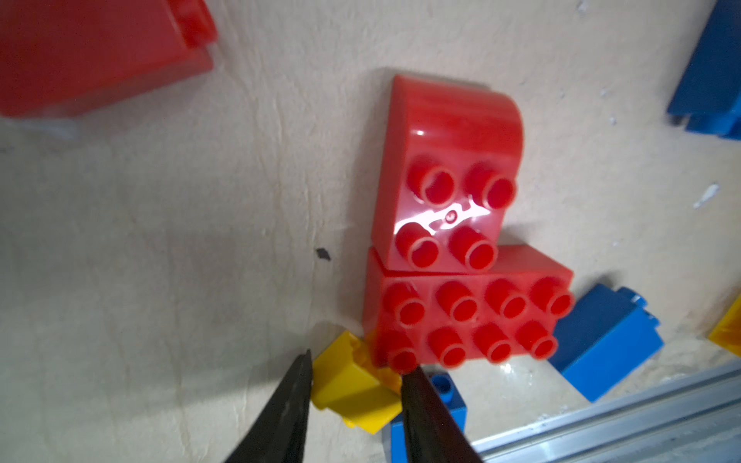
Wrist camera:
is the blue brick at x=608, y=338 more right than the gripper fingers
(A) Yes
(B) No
A
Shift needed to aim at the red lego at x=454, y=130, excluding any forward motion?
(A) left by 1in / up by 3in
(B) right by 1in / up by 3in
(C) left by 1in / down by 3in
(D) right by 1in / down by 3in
B
